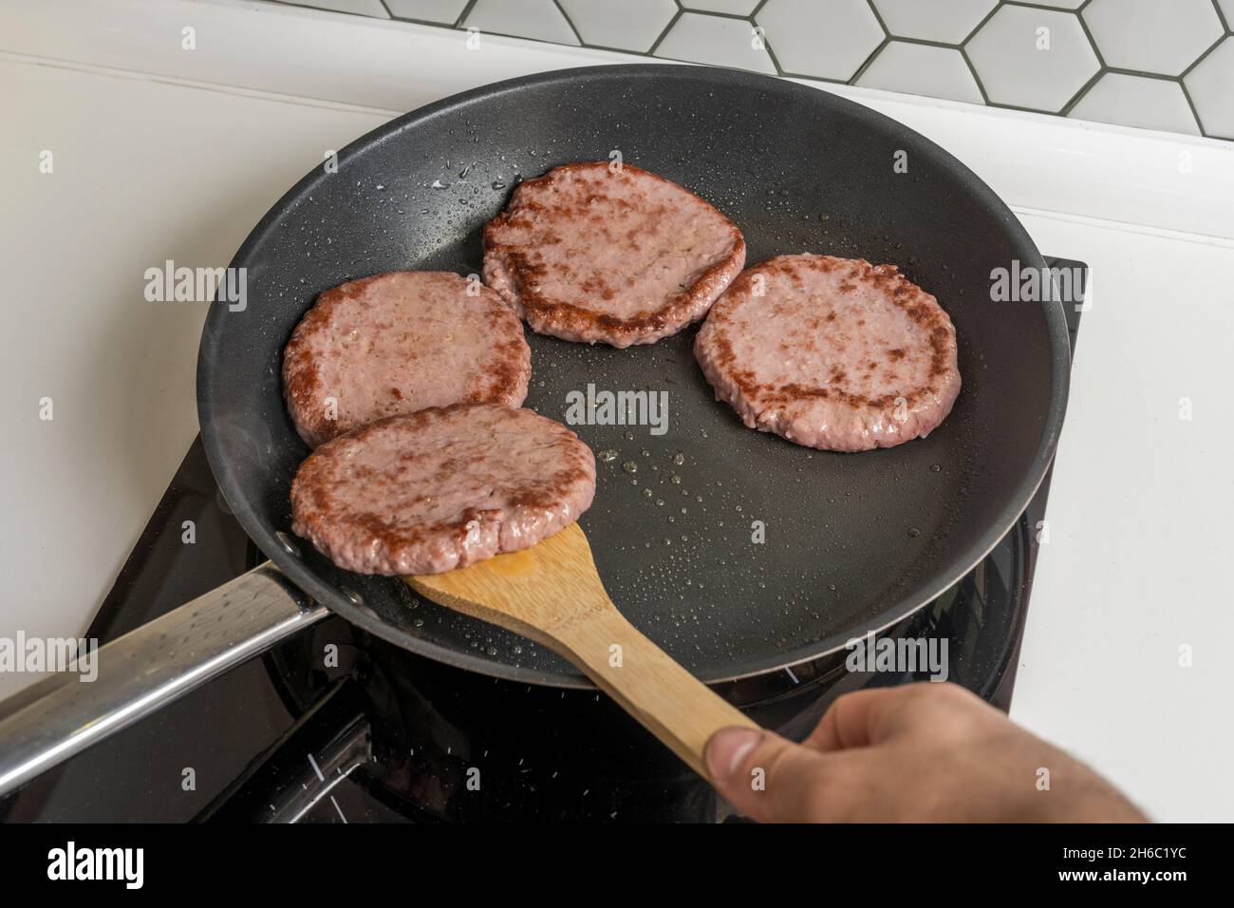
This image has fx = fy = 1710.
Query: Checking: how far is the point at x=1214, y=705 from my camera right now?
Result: 58.2 centimeters
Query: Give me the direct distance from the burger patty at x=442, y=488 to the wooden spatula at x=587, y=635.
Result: 8.7 centimeters
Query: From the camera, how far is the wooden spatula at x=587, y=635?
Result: 53.5 centimeters
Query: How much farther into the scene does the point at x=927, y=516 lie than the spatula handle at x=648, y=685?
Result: 12.8 centimeters
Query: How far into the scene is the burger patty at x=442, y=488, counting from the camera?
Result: 58.9 centimeters
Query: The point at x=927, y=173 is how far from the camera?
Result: 68.8 centimeters
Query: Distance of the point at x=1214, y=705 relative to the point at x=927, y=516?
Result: 11.9 centimeters
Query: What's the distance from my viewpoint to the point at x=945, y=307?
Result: 68.7 centimeters
